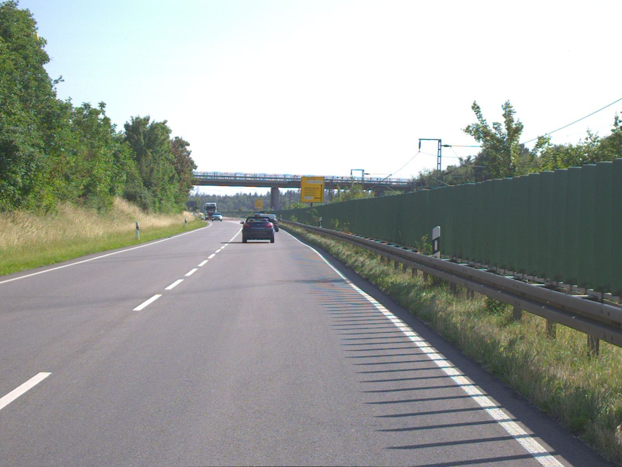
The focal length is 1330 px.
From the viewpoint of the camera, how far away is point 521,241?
17.0 m

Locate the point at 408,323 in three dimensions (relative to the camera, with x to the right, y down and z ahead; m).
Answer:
(1.33, 1.22, 18.17)

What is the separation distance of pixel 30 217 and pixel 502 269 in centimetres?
3751

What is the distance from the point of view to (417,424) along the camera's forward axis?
9562mm

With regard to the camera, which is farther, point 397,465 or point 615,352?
point 615,352

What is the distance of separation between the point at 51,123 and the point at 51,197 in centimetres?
441

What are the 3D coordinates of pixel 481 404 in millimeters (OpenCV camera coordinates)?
(1346, 1342, 10551)

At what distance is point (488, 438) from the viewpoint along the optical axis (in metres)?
9.03

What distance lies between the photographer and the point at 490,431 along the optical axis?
933cm

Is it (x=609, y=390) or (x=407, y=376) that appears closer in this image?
(x=609, y=390)

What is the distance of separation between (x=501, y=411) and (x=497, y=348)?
3812 millimetres

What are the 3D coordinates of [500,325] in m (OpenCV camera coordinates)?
(2.45, 1.18, 17.19)

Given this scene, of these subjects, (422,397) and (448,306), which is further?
(448,306)

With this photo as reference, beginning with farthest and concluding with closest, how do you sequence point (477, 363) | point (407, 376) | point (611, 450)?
point (477, 363) > point (407, 376) > point (611, 450)

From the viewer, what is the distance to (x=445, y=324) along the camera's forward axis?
17831 mm

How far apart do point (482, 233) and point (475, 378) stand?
8.53m

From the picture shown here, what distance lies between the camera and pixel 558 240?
1489 centimetres

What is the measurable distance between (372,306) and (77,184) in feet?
178

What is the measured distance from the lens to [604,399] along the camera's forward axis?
32.2ft

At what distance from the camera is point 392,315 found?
19561 millimetres

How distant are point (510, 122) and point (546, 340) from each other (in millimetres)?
18865

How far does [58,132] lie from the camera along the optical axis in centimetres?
6097

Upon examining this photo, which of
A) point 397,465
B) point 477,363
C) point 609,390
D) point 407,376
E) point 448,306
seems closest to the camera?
point 397,465
